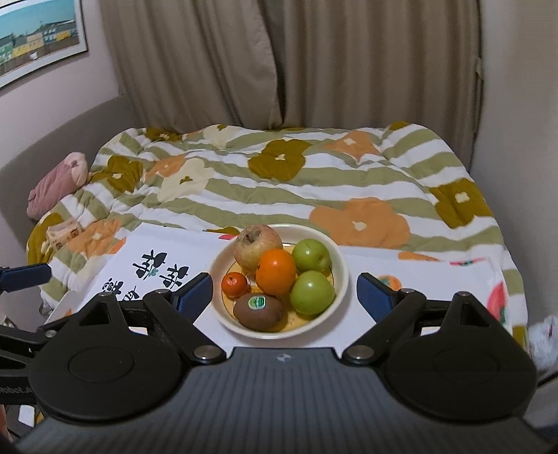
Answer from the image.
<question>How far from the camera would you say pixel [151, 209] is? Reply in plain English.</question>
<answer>About 94.1 cm from the camera.</answer>
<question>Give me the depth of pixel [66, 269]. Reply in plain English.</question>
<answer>68.7 cm from the camera.</answer>
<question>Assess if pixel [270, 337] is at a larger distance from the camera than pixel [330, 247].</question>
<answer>nope</answer>
